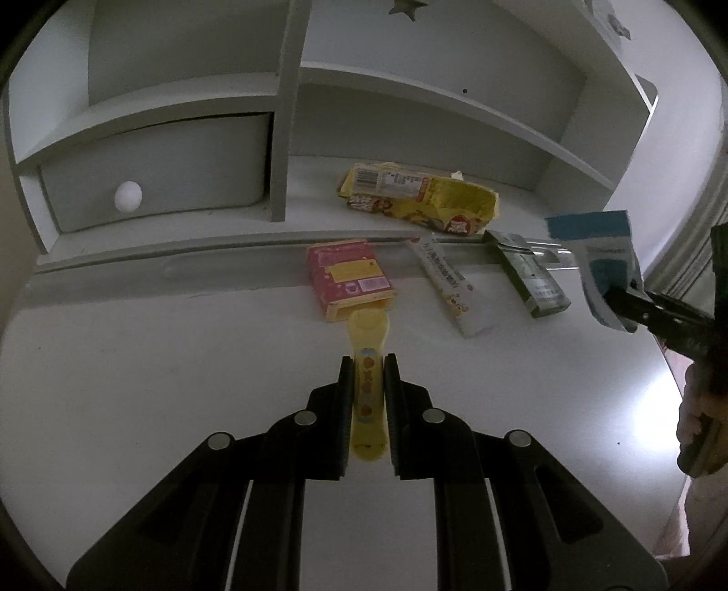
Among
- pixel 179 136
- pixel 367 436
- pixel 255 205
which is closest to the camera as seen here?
pixel 367 436

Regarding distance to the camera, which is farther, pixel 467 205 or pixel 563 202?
pixel 563 202

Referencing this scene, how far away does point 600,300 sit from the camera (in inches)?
4.72

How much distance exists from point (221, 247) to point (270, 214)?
0.157 feet

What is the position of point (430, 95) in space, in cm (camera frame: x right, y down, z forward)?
(4.9, -15.0, 15.9)

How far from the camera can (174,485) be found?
4.3cm

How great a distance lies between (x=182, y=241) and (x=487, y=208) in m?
0.264

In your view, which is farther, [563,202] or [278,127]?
[563,202]

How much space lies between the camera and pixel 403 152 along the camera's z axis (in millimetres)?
347

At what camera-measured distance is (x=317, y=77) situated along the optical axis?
5.30 inches

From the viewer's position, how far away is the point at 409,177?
20.1 centimetres

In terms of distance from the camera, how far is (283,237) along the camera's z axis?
20.4cm

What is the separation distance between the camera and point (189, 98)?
122 millimetres

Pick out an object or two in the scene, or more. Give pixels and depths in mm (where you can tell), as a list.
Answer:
- white knob (128, 196)
- white tube (451, 284)
- torn yellow snack bag (423, 200): 225 mm
- white desk (137, 387)
- yellow plastic stick (367, 359): 105 mm

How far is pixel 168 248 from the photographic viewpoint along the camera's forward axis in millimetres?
174

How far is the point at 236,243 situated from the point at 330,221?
8.0 centimetres

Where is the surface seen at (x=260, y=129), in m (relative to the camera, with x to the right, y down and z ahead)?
(-0.075, -0.126, 0.167)

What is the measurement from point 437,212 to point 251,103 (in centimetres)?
17.6
